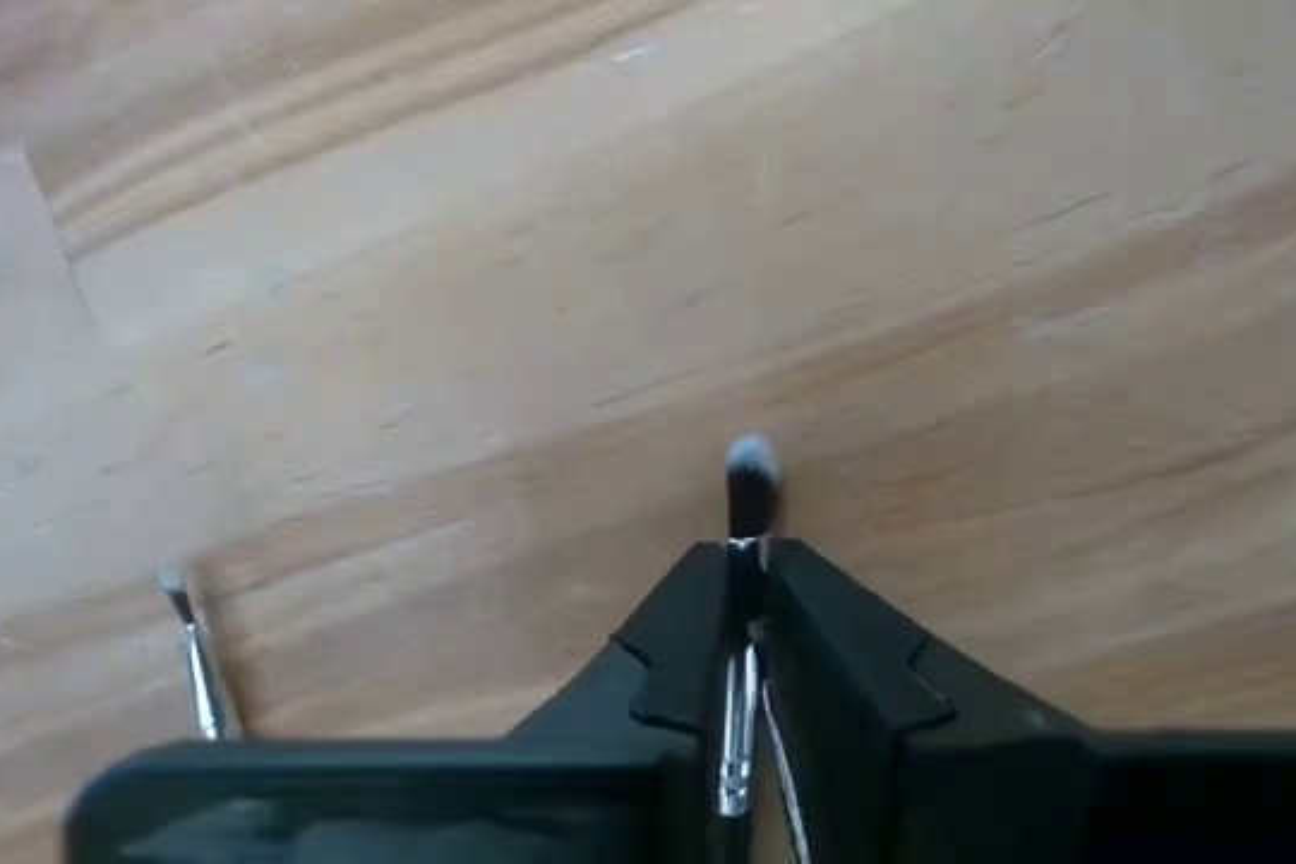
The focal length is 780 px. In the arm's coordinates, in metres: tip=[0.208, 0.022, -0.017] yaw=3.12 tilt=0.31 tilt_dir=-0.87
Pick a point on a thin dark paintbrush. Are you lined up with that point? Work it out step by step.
Thin dark paintbrush: pixel (745, 490)
Going straight down, the gripper lands at: (760, 558)
Offset right in the image ≈ -0.002 m
Offset up in the image ≈ 0.010 m
Image right, in the arm's axes = (cos(yaw), sin(yaw)) = (cos(3.12), sin(3.12)) = (-1.000, 0.022)
Image up, in the arm's axes = (-sin(yaw), cos(yaw)) = (-0.022, -1.000)
Move = offset right × image right + offset up × image up = -0.002 × (-1.000, 0.022) + 0.010 × (-0.022, -1.000) = (0.002, -0.010) m
Goal = tip + move = (0.208, 0.022) + (0.002, -0.010) = (0.210, 0.012) m
Distance to move = √(0.002² + (-0.010)²) = 0.010 m
Lined up (within 0.02 m)? 0.010 < 0.02, so yes
